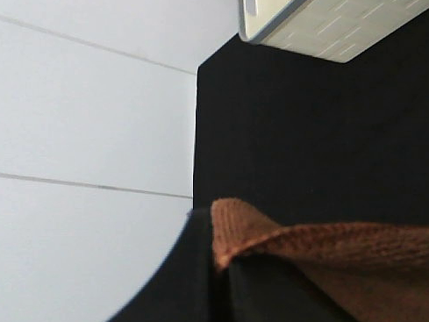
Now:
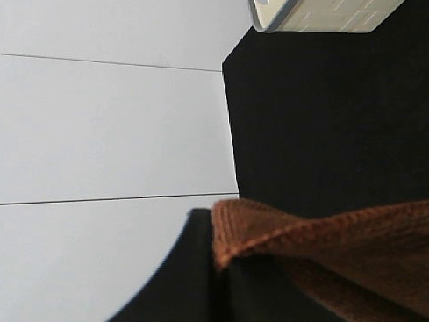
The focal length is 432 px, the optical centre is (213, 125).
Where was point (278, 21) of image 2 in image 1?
[264, 34]
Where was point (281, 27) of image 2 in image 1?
[265, 41]
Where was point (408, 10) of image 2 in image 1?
[384, 49]
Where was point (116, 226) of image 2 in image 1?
[62, 210]
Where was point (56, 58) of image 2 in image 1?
[31, 29]
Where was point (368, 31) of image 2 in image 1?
[343, 61]
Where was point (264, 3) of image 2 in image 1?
[253, 14]
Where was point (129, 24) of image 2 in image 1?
[112, 9]
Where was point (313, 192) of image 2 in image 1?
[265, 207]
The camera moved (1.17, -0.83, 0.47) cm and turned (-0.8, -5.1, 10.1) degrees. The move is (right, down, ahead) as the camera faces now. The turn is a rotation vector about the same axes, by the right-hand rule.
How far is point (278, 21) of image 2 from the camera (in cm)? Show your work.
Same point in image 1: (264, 34)
Lens distortion: small
Without the rotation = (264, 34) rotated by (0.8, 5.1, -10.1) degrees = (286, 15)
Shift in x = 286 − 278 = 8 px, too small to triangulate
Depth ≈ 70.3 cm
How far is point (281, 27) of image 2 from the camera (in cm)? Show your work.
Same point in image 1: (265, 41)
Lens distortion: small
Without the rotation = (265, 41) rotated by (0.8, 5.1, -10.1) degrees = (288, 22)
Shift in x = 288 − 281 = 7 px, too small to triangulate
Depth ≈ 71.5 cm
